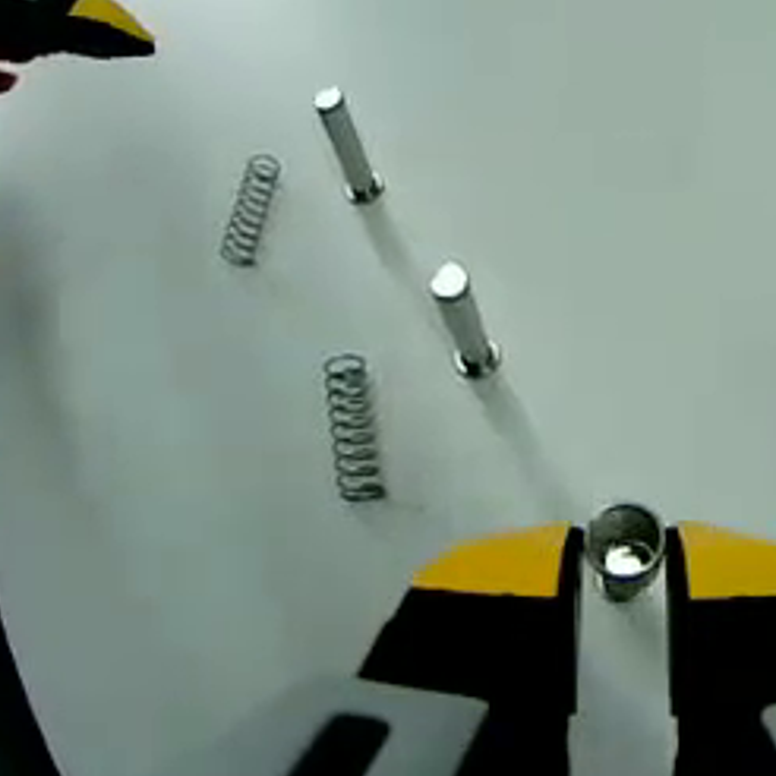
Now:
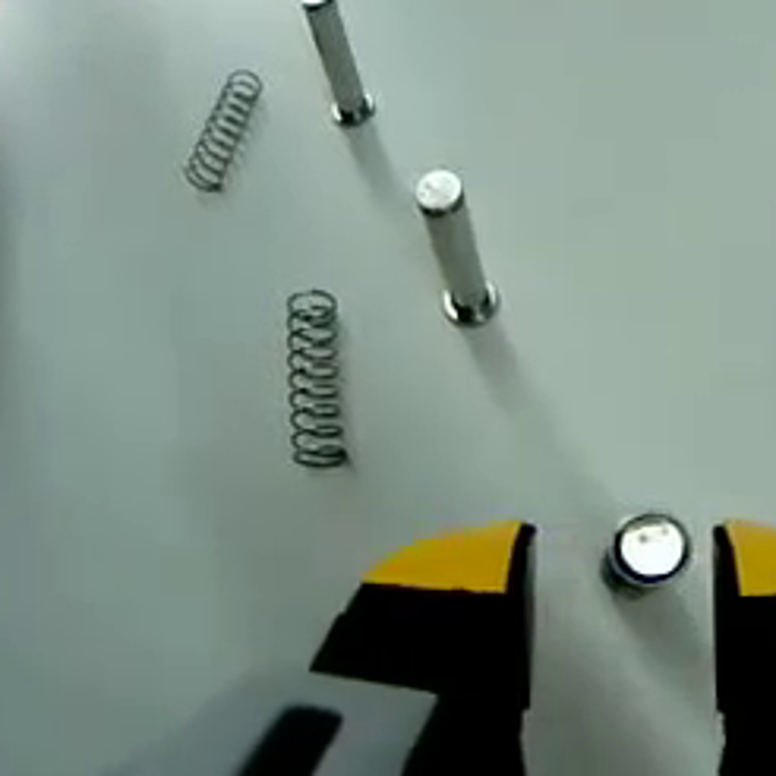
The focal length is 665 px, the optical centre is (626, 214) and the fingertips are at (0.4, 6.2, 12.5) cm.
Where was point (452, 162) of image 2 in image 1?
[457, 248]
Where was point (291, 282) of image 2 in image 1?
[324, 346]
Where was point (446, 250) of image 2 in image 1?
[455, 321]
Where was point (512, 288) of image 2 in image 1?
[512, 344]
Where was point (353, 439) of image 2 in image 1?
[389, 477]
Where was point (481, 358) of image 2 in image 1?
[489, 405]
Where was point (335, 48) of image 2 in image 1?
[347, 145]
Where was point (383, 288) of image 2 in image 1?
[403, 347]
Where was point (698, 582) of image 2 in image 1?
[660, 587]
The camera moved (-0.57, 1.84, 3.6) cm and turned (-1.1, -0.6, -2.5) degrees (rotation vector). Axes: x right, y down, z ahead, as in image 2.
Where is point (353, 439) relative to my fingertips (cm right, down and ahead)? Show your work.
Match in image 1: (389, 477)
Lens distortion: too large to triangulate
Estimated depth ≈ 17.0 cm
Right of the camera ≈ -7.8 cm
Down from the camera ≈ 6.4 cm
From the fingertips = (right, down, depth) - fingertips = (-7.8, 6.4, 17.0) - (0.4, 6.2, 12.5) = (-8.2, 0.2, 4.5) cm
Between the fingers? no
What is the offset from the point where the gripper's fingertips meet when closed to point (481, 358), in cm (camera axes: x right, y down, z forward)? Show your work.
Match in image 1: (489, 405)
Lens distortion: too large to triangulate
Estimated depth ≈ 18.8 cm
Right of the camera ≈ -4.3 cm
Down from the camera ≈ 4.2 cm
From the fingertips = (right, down, depth) - fingertips = (-4.3, 4.2, 18.8) - (0.4, 6.2, 12.5) = (-4.7, -2.0, 6.3) cm
Between the fingers? no
